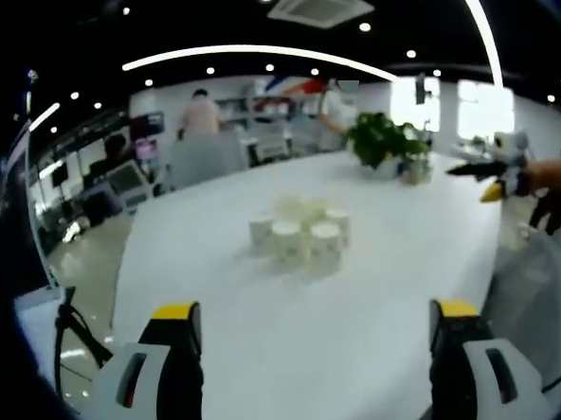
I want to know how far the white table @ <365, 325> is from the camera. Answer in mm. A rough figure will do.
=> ~241 mm.
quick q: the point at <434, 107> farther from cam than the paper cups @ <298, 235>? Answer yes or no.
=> Yes.
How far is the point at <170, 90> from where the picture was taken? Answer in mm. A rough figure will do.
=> ~3720 mm.
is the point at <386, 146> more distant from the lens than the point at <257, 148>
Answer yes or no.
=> No.
